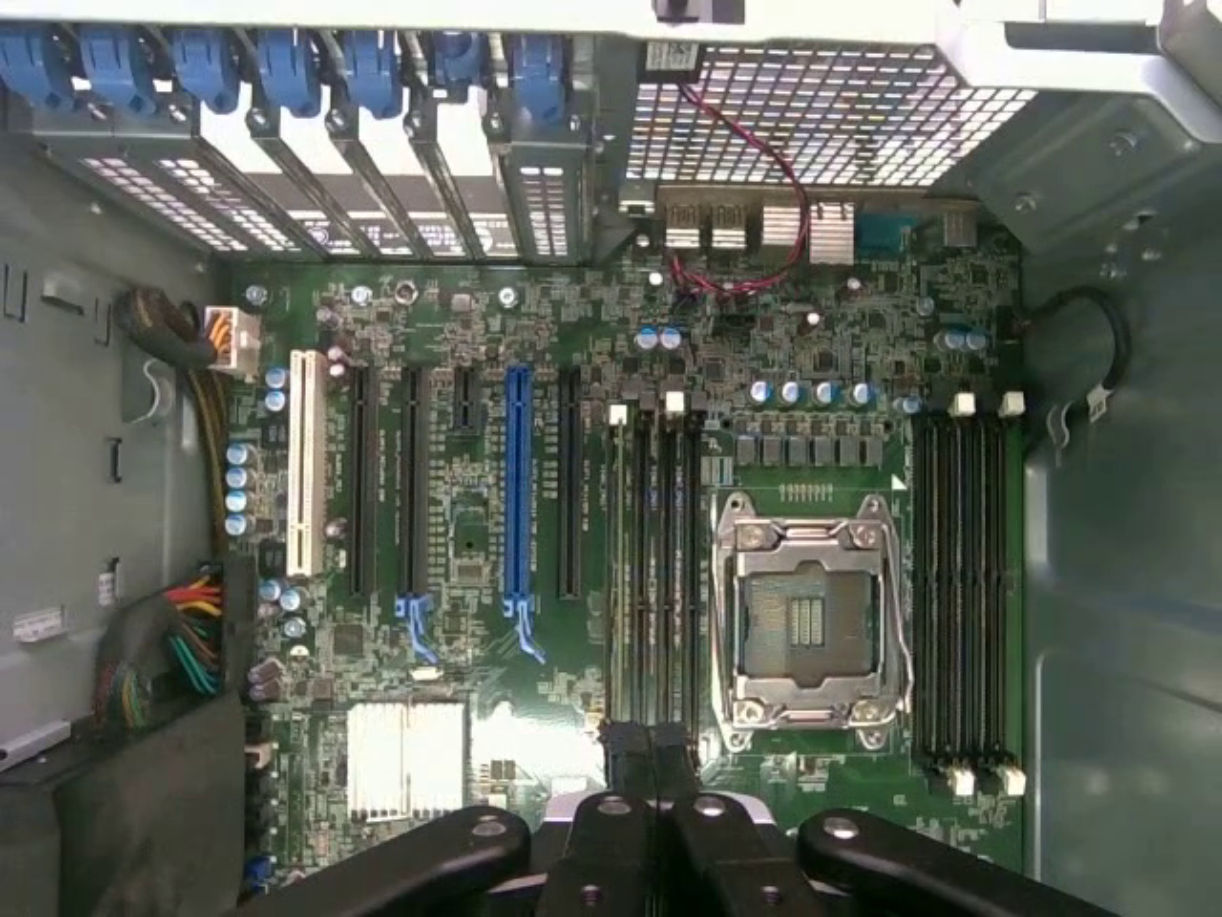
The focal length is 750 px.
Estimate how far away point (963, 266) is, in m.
0.313
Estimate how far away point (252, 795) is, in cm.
29.0
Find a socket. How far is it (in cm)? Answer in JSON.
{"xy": [804, 621], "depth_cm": 30.3}
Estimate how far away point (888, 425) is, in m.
0.308
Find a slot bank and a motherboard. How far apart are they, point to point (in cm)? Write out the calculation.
Slot bank: pixel (648, 556), depth: about 30.3 cm
Motherboard: pixel (476, 575), depth: about 30.1 cm
Gap in the image plane: about 6.9 cm
Depth gap = 30.3 - 30.1 = 0.2 cm
Straight-line distance = sqrt(gap in the image plane^2 + depth gap^2) = sqrt(6.9^2 + 0.2^2) = 6.9 cm
